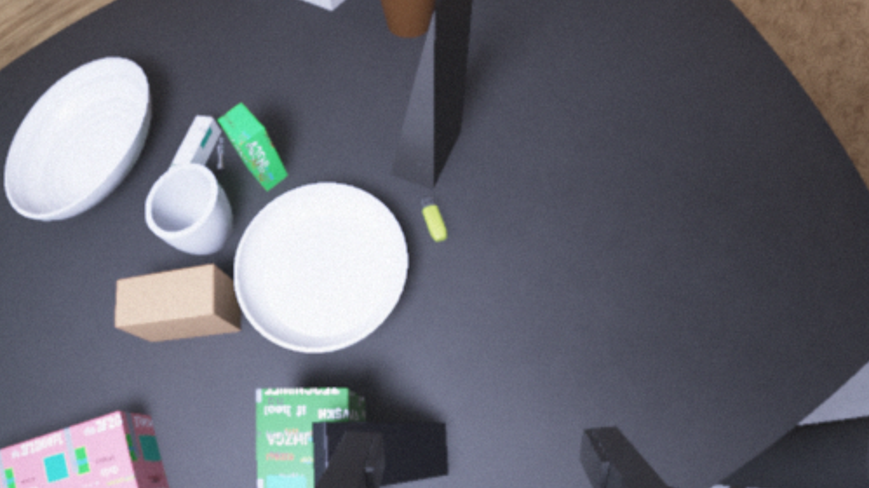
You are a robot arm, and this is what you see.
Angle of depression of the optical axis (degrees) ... 68
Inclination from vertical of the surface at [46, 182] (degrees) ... 52
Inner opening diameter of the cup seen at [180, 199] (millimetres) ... 58
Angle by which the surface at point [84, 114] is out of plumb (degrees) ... 53
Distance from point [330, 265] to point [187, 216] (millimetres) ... 149
